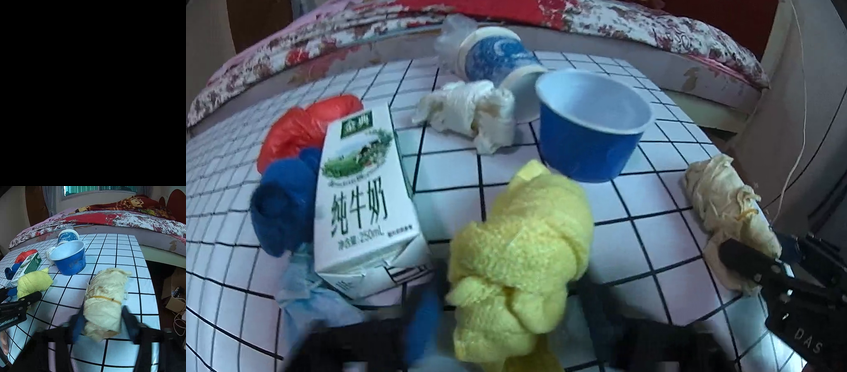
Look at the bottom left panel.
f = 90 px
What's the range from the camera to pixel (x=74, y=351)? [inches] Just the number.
3.5
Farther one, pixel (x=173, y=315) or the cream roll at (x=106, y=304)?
pixel (x=173, y=315)
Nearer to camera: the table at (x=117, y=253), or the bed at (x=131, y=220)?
table
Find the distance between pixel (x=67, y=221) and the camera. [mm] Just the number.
429
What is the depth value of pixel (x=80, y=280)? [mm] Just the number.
178
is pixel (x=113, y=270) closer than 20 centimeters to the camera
Yes.
